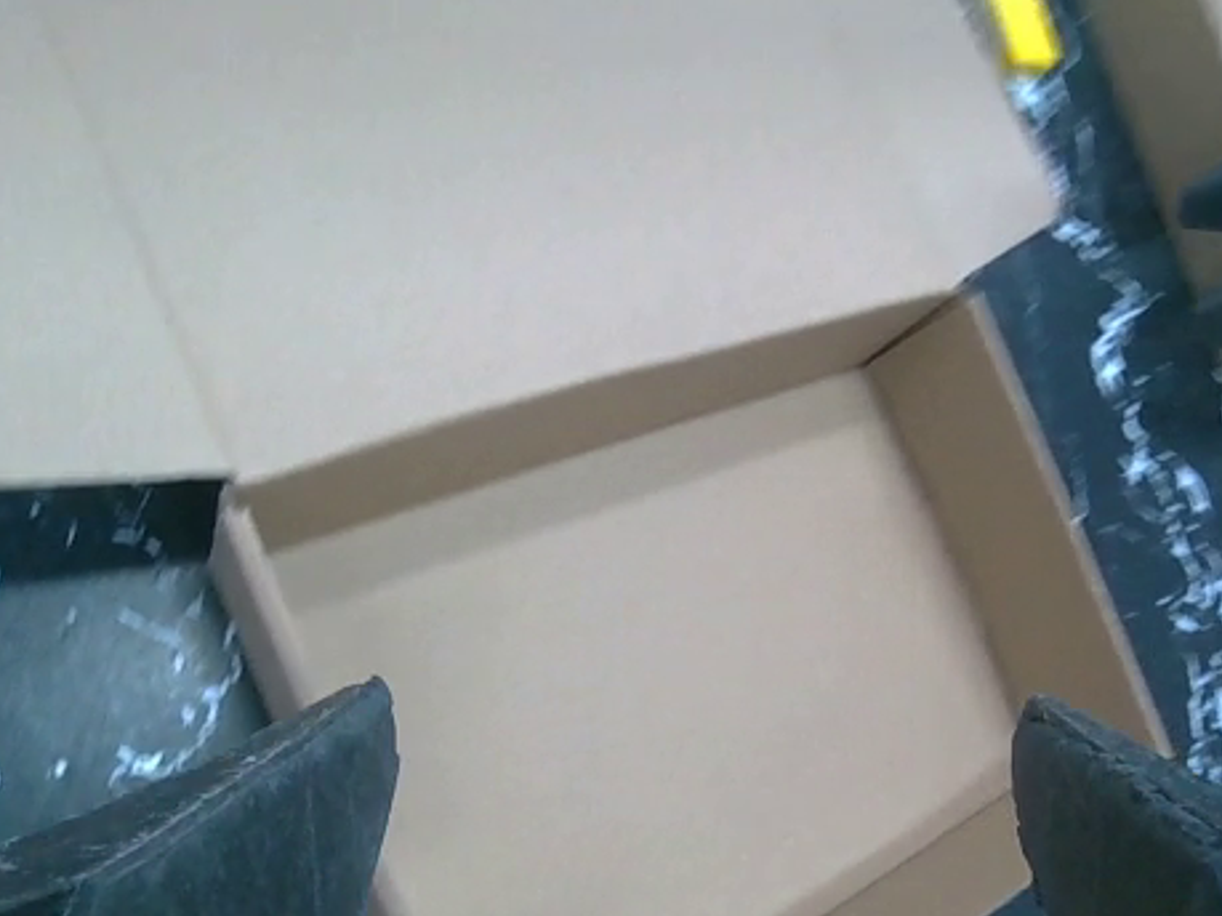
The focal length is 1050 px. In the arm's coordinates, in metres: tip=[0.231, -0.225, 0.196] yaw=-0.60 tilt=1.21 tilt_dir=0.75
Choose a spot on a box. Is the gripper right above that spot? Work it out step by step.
Box: at (536, 262)
Spot straight below the gripper: (397, 800)
Error right in the picture ≈ 0.010 m
Error up in the picture ≈ 0.144 m
Picture right, in the arm's axes = (cos(yaw), sin(yaw)) = (cos(-0.60), sin(-0.60)) = (0.825, -0.565)
Picture up, in the arm's axes = (-sin(yaw), cos(yaw)) = (0.565, 0.825)
Move = error right × picture right + error up × picture up = 0.010 × (0.825, -0.565) + 0.144 × (0.565, 0.825) = (0.090, 0.113) m
New position = tip + move = (0.231, -0.225) + (0.090, 0.113) = (0.321, -0.112) m
Distance to move = √(0.090² + 0.113²) = 0.144 m
Lined up (within 0.02 m)? 0.144 ≥ 0.02, so no
